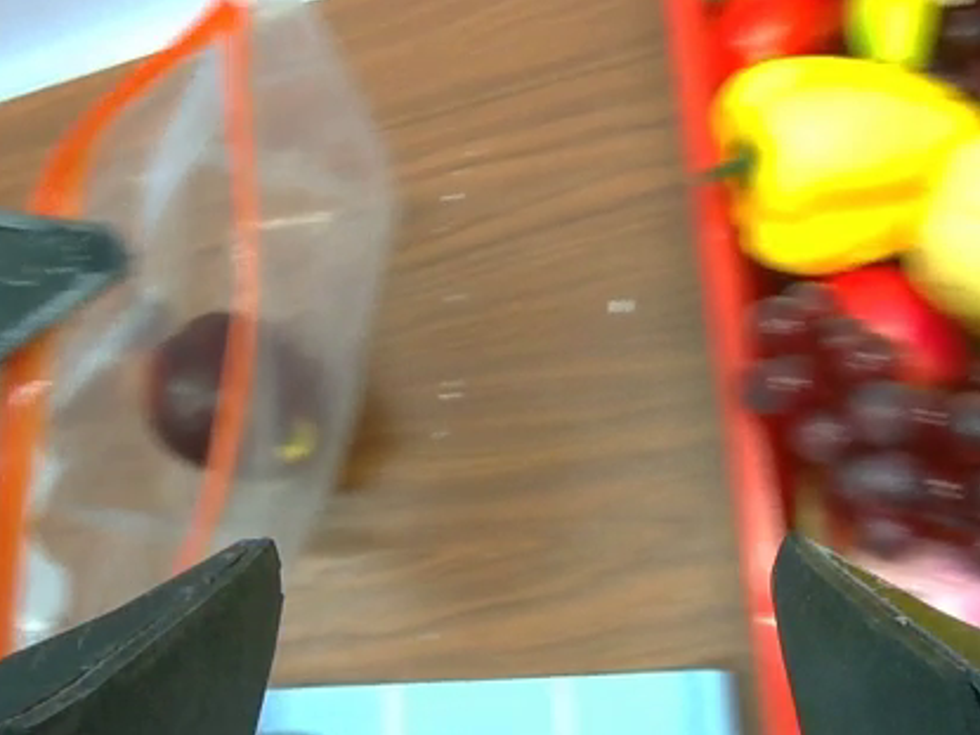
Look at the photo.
My fingers vs the yellow pepper: how far apart, left to right? -> Relative to the jaws, the side-to-side position of the yellow pepper is 10.3 cm right.
The yellow pepper — depth? -> The yellow pepper appears at a camera distance of 31.4 cm.
